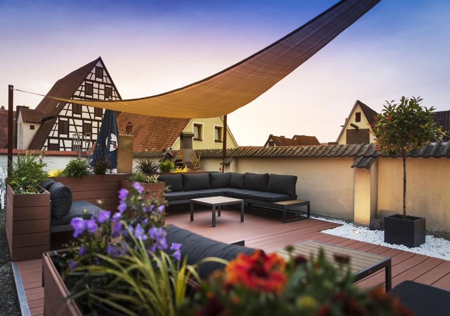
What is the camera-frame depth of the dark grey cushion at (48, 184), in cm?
423.8
